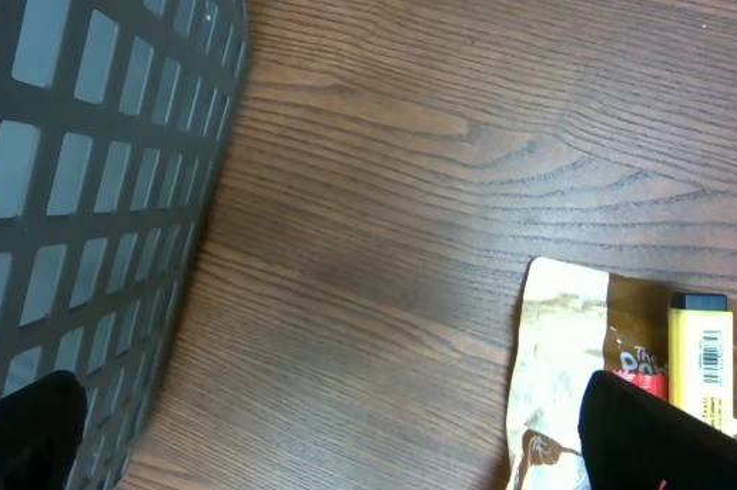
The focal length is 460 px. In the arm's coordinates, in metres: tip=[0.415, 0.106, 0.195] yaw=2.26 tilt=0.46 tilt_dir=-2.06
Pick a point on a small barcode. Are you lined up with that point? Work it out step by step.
Small barcode: pixel (712, 341)
Where the gripper would land: (381, 279)
Gap right in the image ≈ 0.161 m
Gap up in the image ≈ -0.019 m
Image right, in the arm's axes = (cos(yaw), sin(yaw)) = (cos(2.26), sin(2.26)) = (-0.636, 0.772)
Image up, in the arm's axes = (-sin(yaw), cos(yaw)) = (-0.772, -0.636)
Move = gap right · image right + gap up · image up = 0.161 · (-0.636, 0.772) + (-0.019) · (-0.772, -0.636) = (-0.088, 0.136) m
Target = tip + move = (0.415, 0.106) + (-0.088, 0.136) = (0.327, 0.242) m
Length of the move = √((-0.088)² + 0.136²) = 0.162 m
Lined up (within 0.02 m)? 0.162 ≥ 0.02, so no
